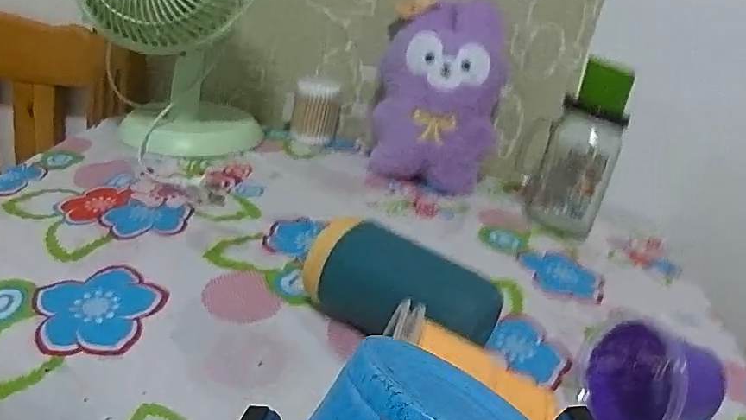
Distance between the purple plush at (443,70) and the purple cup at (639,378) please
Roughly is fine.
About 38 cm.
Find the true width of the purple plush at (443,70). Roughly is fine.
Close to 13 cm.
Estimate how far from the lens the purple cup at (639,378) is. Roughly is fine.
It's roughly 31 cm from the lens.
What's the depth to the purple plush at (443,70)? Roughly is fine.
About 53 cm.
